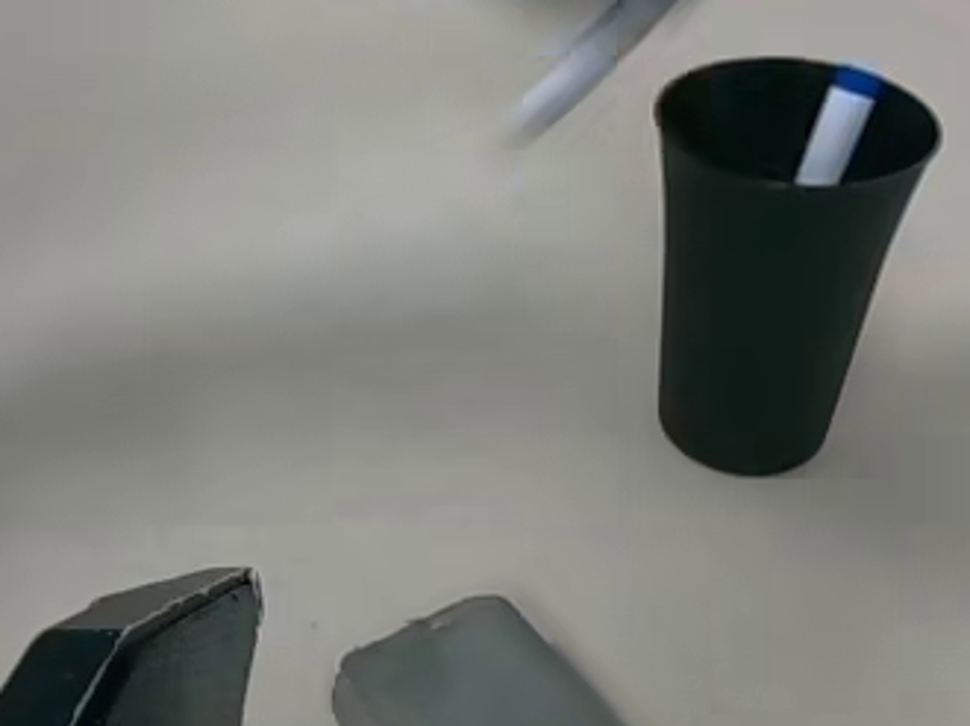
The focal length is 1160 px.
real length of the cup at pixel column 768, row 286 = 123 mm
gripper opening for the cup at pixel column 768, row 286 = 66 mm
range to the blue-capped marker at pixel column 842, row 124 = 330 mm
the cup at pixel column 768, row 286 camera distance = 331 mm
